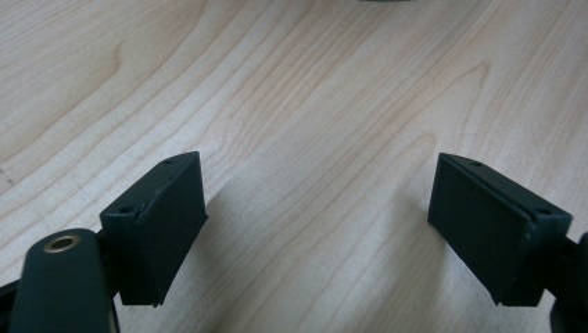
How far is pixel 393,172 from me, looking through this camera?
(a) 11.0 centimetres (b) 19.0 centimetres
(a) 11.0 centimetres
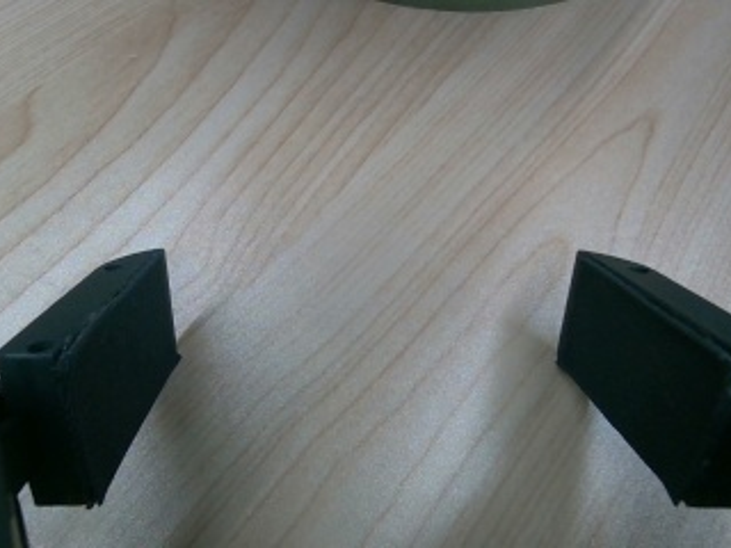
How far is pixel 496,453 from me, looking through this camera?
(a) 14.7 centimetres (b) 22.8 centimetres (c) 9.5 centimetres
(c) 9.5 centimetres
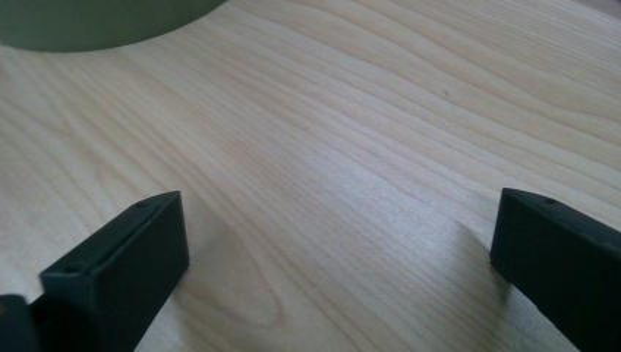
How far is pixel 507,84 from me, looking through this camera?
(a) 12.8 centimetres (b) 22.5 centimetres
(a) 12.8 centimetres
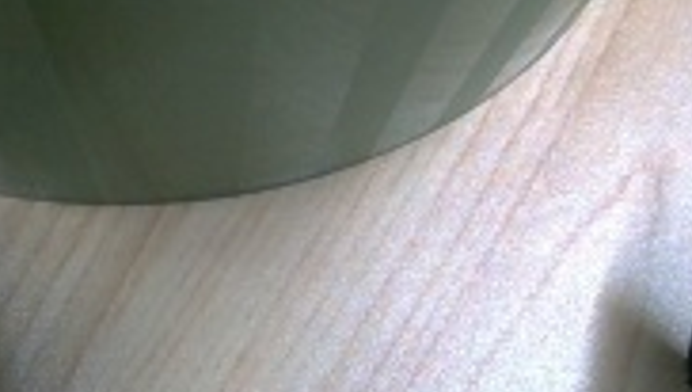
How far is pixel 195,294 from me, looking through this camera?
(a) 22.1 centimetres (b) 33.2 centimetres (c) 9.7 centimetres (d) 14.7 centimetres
(c) 9.7 centimetres
